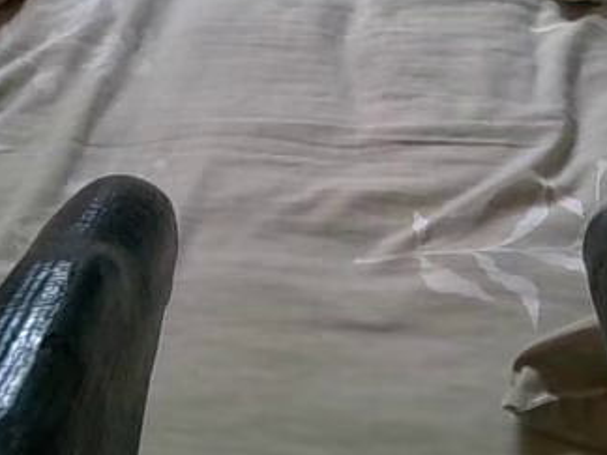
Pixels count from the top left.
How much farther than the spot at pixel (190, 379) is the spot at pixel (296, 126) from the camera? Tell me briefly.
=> Just about 108 millimeters.
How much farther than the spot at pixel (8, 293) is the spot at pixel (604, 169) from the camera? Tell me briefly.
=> Just about 382 millimeters.
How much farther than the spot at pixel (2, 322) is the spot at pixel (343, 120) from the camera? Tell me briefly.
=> Just about 434 millimeters.
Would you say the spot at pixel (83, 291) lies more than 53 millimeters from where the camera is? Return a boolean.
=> True
